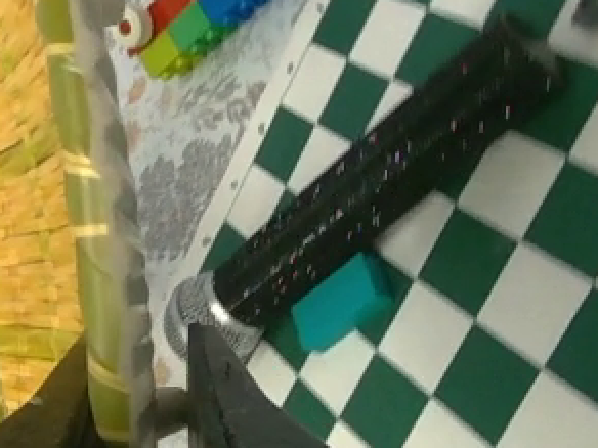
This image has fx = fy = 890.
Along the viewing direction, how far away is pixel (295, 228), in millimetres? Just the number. 414
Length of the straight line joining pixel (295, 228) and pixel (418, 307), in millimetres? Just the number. 65
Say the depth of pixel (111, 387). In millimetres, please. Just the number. 105
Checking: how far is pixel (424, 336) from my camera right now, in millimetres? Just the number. 394
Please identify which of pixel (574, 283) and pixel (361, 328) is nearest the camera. pixel (574, 283)
